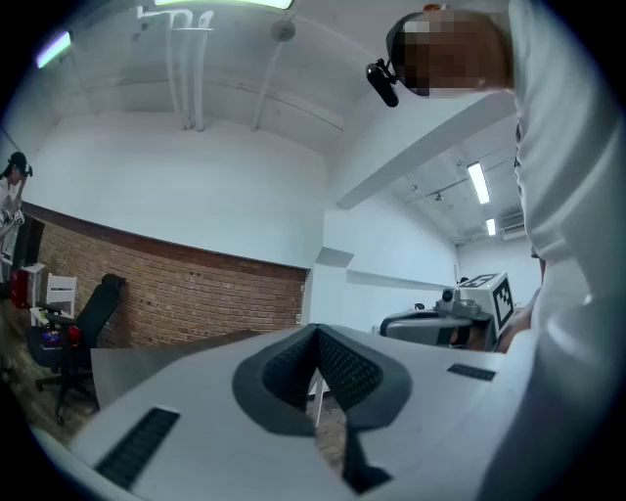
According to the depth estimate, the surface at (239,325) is 1.20 meters from the camera.
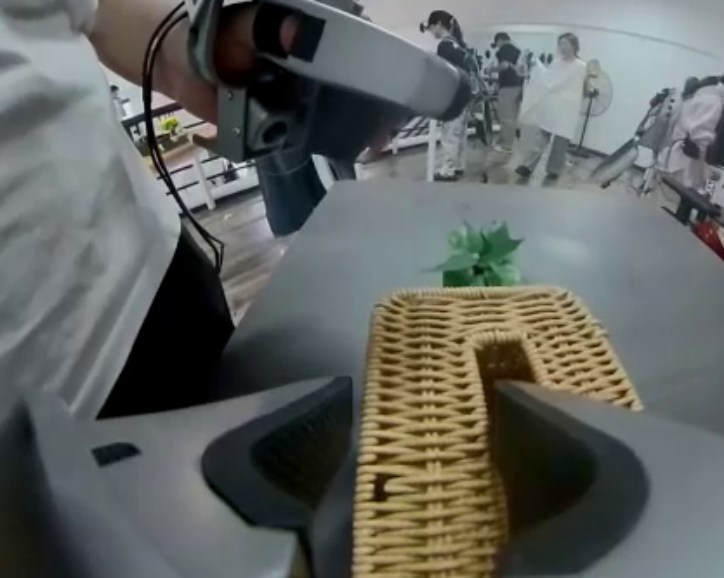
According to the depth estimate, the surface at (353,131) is 0.15 meters from the camera.
